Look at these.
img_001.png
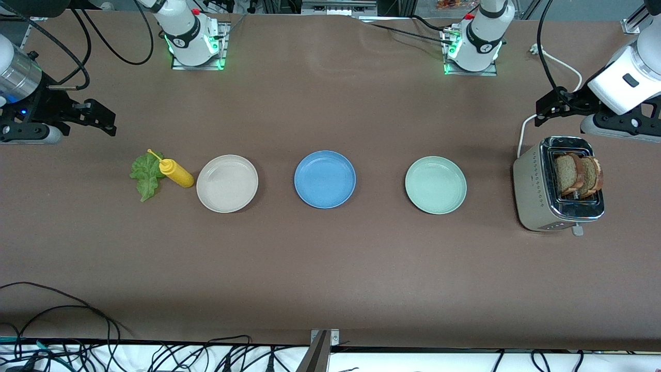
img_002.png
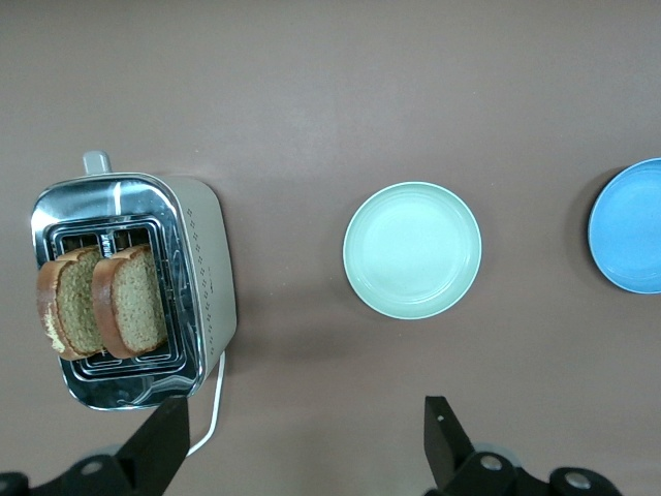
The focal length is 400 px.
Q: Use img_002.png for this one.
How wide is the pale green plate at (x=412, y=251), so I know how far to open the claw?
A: 20.0 centimeters.
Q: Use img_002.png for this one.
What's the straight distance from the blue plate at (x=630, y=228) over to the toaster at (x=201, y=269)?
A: 60.9 centimeters.
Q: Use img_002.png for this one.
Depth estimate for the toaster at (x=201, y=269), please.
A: 44.2 centimeters.
